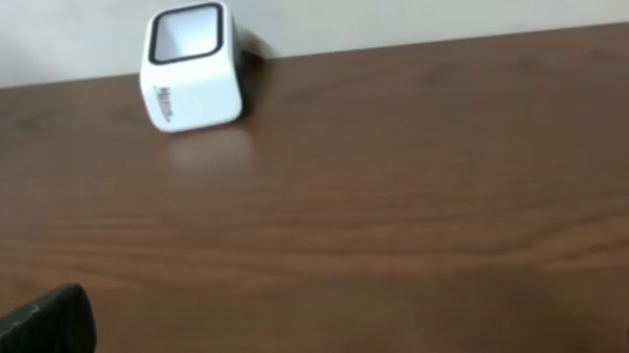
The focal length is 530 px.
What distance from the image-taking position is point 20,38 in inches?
25.89

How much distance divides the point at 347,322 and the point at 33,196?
315 millimetres

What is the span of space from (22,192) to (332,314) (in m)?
0.320

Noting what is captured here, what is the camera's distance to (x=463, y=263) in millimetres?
312

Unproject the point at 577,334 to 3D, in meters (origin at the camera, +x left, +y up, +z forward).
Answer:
(-0.131, -0.078, 0.260)

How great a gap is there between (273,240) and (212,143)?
0.154m

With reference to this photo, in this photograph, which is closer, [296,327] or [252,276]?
[296,327]

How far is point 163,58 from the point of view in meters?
0.500

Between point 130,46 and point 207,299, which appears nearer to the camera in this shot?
point 207,299

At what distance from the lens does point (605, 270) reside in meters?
0.286

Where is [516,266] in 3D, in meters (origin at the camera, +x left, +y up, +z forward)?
(-0.116, -0.052, 0.301)

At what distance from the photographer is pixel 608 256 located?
0.956ft

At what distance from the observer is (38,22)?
641 millimetres

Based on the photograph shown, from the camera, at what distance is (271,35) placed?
0.604 m

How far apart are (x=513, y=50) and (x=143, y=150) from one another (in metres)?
0.371

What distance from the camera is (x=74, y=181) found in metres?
0.477

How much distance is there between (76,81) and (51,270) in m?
0.354

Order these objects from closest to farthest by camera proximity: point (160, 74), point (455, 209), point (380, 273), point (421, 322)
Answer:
1. point (421, 322)
2. point (380, 273)
3. point (455, 209)
4. point (160, 74)

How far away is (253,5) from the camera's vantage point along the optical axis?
1.921 ft

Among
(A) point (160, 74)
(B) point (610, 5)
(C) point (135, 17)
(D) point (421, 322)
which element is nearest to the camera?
(D) point (421, 322)

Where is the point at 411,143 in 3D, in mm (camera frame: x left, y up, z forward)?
(-78, 27, 422)

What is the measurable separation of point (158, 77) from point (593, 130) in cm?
36.8

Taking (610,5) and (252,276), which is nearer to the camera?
(252,276)
